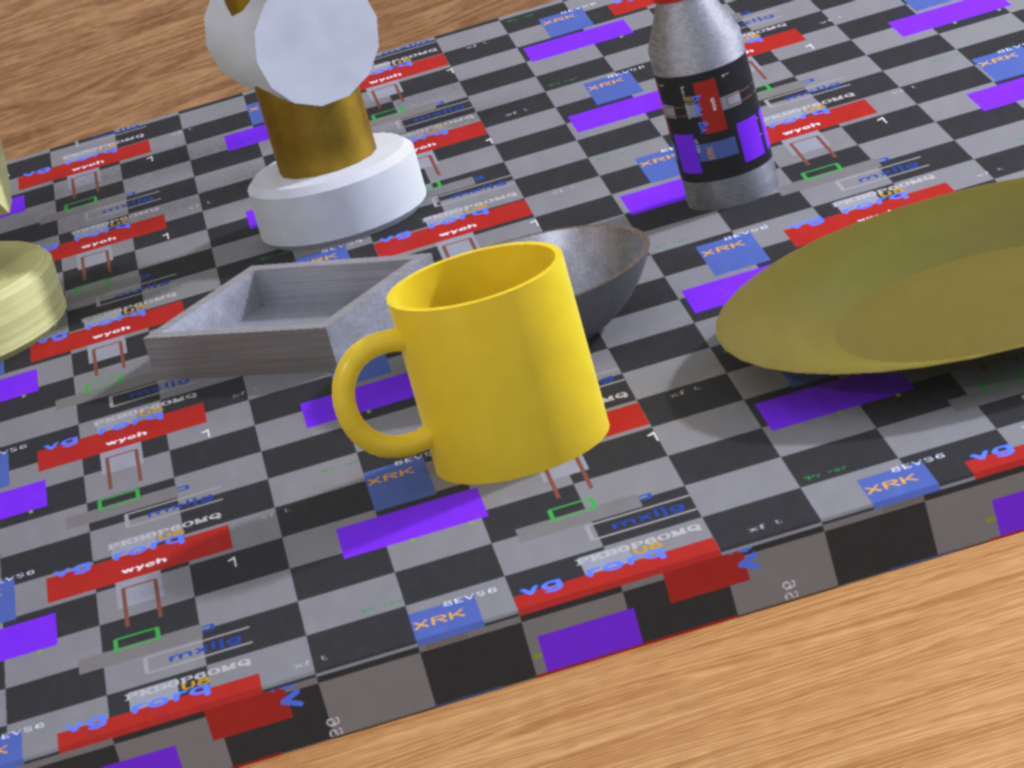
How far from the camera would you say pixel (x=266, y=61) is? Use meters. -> 2.2 metres.
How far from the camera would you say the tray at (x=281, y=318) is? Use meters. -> 2.1 metres.
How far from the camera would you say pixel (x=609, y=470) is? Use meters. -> 1.8 metres.
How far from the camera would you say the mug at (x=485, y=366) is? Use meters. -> 1.8 metres.
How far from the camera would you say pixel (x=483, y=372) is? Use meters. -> 1.8 metres.
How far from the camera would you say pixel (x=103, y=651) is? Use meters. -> 1.7 metres.
